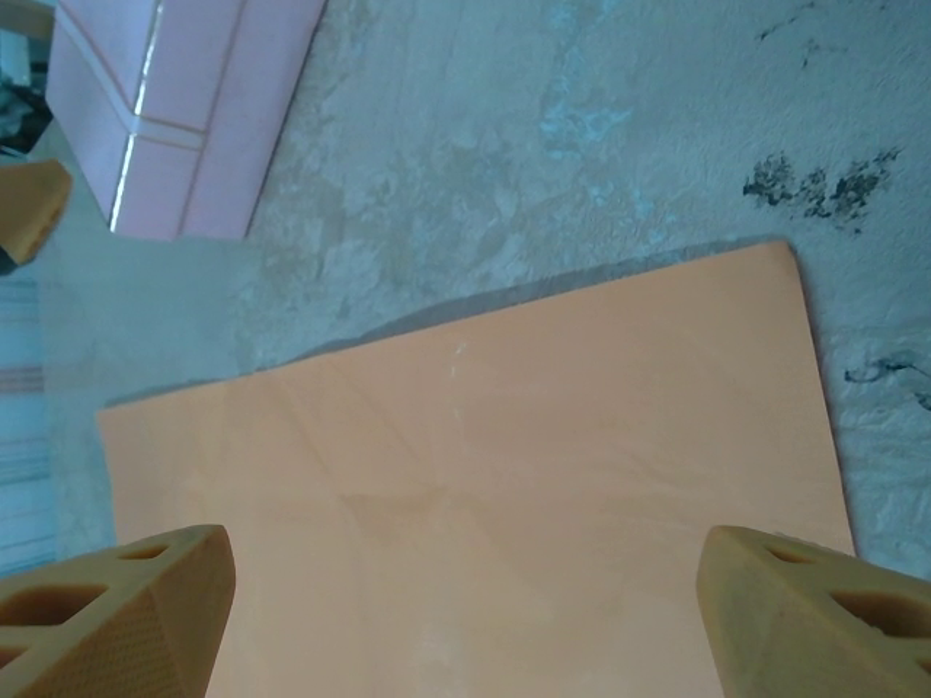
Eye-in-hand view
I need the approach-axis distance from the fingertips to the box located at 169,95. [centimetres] 20.2 centimetres
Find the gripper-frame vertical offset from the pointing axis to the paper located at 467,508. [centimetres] down: 8.1 centimetres
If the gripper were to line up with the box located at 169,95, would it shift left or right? left
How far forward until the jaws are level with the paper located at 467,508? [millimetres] 98 millimetres
